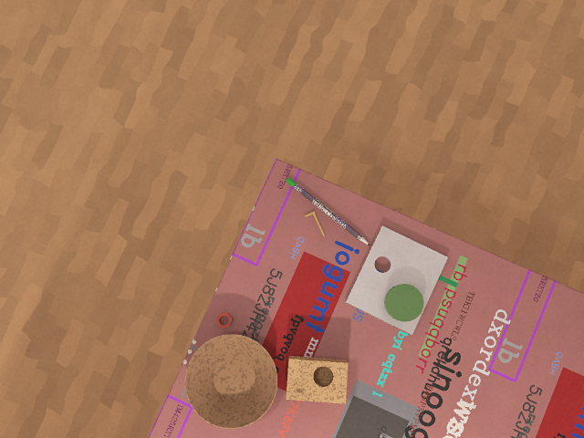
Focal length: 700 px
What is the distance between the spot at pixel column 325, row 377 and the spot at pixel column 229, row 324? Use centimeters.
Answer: About 14.5cm
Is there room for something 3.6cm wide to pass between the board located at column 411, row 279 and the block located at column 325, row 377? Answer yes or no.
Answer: Yes
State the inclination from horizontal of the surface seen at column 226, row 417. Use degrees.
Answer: About 54 deg
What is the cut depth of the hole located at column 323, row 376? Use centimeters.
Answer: About 2.3cm
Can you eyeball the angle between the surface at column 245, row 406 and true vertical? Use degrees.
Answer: About 37 deg
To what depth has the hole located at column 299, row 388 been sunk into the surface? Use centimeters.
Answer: About 0.4cm
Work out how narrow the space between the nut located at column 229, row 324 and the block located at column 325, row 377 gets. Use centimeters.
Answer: About 8.9cm
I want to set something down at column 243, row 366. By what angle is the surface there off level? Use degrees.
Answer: About 1 deg
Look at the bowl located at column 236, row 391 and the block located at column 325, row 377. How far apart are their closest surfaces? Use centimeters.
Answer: About 1.2cm
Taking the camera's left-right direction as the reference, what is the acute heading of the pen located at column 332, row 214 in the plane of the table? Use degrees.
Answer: About 39 deg
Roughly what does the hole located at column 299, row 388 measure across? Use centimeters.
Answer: About 0.9cm
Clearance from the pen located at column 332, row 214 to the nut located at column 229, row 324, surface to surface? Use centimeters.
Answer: About 18.8cm
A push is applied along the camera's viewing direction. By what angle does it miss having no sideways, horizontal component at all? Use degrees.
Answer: About 7 deg
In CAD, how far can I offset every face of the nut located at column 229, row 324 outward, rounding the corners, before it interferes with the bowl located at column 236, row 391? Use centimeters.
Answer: About 2.7cm
